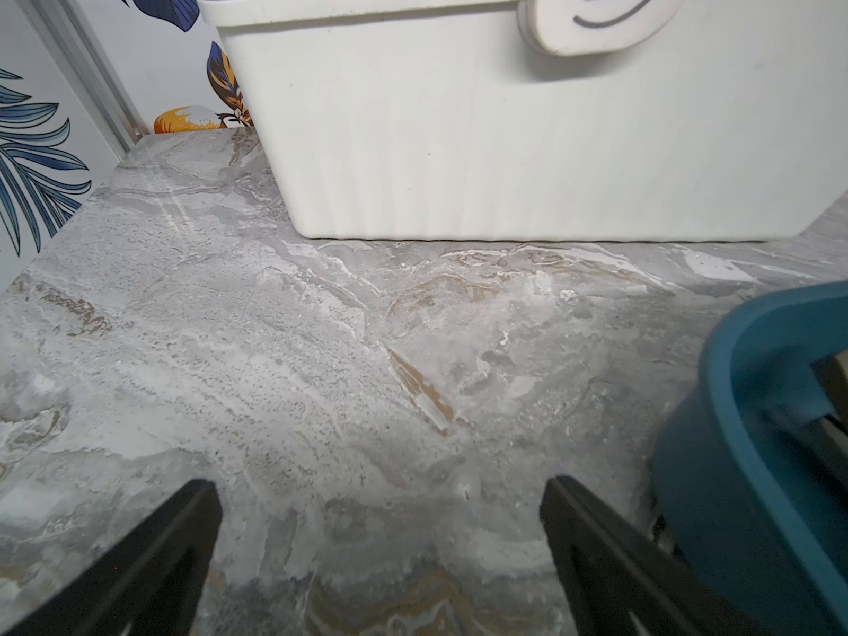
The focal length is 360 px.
fingertip-to-dark teal plastic tray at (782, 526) distance (cm) ... 9
